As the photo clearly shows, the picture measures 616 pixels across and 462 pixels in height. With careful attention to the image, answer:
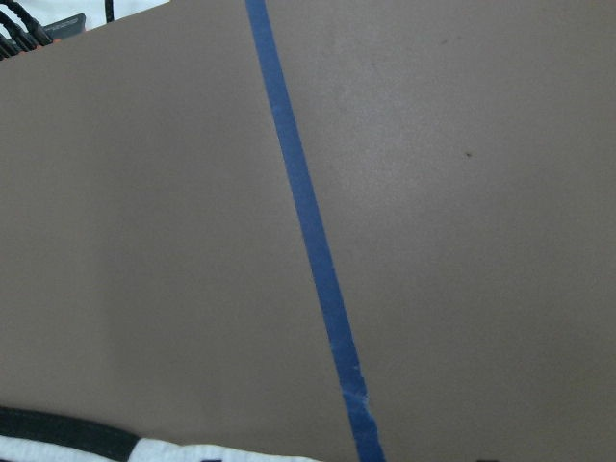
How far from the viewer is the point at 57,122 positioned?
241 mm

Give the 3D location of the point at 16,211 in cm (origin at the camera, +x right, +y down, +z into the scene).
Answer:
(-15.2, -1.0, 23.0)

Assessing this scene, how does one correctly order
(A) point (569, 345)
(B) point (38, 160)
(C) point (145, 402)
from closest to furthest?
(A) point (569, 345), (C) point (145, 402), (B) point (38, 160)

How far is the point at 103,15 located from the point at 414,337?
14.27 inches

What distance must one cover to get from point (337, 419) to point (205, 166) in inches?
5.15

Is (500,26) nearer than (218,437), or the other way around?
(218,437)

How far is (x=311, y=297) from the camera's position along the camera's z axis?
19.6 cm

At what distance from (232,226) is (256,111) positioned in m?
0.06

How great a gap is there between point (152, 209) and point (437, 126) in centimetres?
14.2

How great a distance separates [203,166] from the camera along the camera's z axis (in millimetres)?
220

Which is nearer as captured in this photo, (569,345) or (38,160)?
(569,345)

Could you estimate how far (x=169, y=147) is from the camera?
0.741 feet

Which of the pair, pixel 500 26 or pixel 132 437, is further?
pixel 500 26

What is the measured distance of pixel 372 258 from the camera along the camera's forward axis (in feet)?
0.64

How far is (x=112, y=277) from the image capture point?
8.39 inches

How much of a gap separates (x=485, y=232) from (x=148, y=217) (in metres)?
0.16

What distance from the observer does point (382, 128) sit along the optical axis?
0.691ft

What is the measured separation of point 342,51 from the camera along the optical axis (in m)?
0.23

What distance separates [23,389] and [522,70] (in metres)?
0.28

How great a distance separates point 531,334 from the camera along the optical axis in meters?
0.18

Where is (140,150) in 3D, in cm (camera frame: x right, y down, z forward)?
(-8.7, -4.0, 22.8)

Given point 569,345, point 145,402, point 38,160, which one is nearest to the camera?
point 569,345

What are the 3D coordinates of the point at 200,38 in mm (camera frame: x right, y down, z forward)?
(-59, -103, 240)
